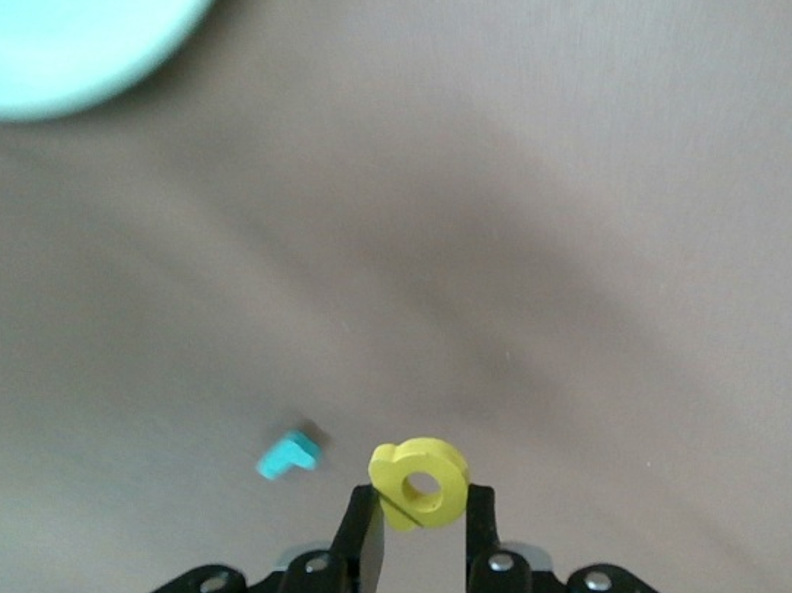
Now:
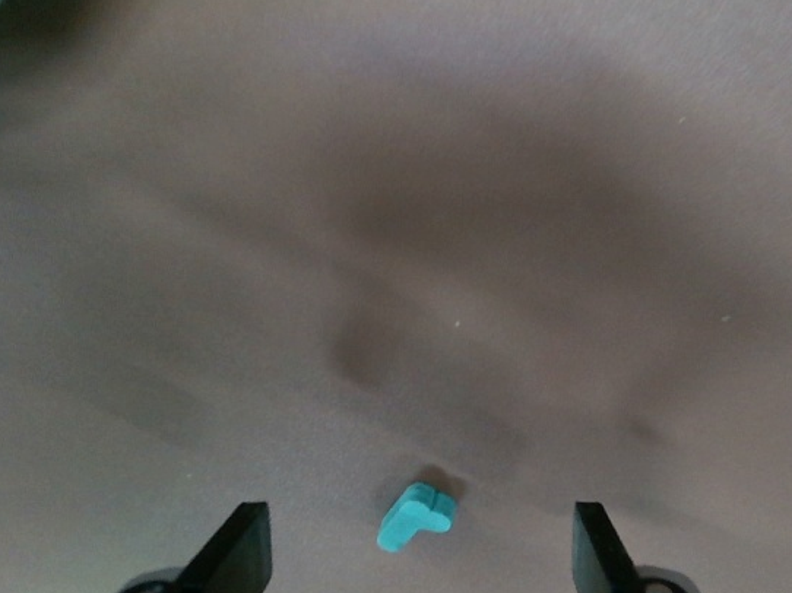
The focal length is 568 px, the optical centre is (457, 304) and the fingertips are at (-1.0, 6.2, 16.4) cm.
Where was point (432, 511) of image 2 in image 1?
[303, 451]
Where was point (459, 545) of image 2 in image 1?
[316, 481]
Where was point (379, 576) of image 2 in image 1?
[252, 496]
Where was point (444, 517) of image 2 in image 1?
[311, 457]
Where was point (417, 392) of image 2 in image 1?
[313, 361]
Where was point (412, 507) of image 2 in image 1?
[289, 447]
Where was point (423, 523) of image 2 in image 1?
[294, 459]
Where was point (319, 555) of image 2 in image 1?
[211, 473]
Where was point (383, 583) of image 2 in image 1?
[254, 503]
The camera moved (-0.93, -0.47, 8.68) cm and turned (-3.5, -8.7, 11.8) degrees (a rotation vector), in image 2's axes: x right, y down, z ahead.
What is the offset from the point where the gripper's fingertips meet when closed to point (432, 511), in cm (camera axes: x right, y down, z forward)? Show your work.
Same point in image 1: (303, 451)
Lens distortion: small
Without the rotation = (303, 451) rotated by (3.5, 8.7, -11.8) degrees = (422, 430)
Shift in y = 430 − 511 = -81 px
Pixels from centre = 430 − 304 = 126 px
Depth = (focal length × move down − pixels from centre × move ahead) / shift = (568 × (-0.47) − 126 × 8.68) / (-81) = (-266.96 − 1093.68) / (-81) = -1360.64 / (-81) = 16.8 cm
Right of the camera = (x − centre x) × depth / focal length = (432 − 457) × 16.8 / 568 = -0.7 cm
Down from the camera = (y − centre y) × depth / focal length = (511 − 304) × 16.8 / 568 = 6.1 cm
From the fingertips = (right, down, depth) − fingertips = (-0.7, 6.1, 16.8) − (-1.0, 6.2, 16.4) = (0.3, -0.1, 0.4) cm
Between the fingers? yes
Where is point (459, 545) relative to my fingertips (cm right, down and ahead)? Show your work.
Same point in image 1: (316, 481)
Lens distortion: small
Without the rotation = (316, 481) rotated by (3.5, 8.7, -11.8) degrees = (440, 456)
Shift in y = 456 − 545 = -89 px
Pixels from centre = 456 − 304 = 152 px
Depth = (focal length × move down − pixels from centre × move ahead) / shift = (568 × (-0.47) − 152 × 8.68) / (-89) = (-266.96 − 1319.36) / (-89) = -1586.32 / (-89) = 17.8 cm
Right of the camera = (x − centre x) × depth / focal length = (459 − 457) × 17.8 / 568 = 0.1 cm
Down from the camera = (y − centre y) × depth / focal length = (545 − 304) × 17.8 / 568 = 7.6 cm
From the fingertips = (right, down, depth) − fingertips = (0.1, 7.6, 17.8) − (-1.0, 6.2, 16.4) = (1.1, 1.4, 1.4) cm
Between the fingers? maybe
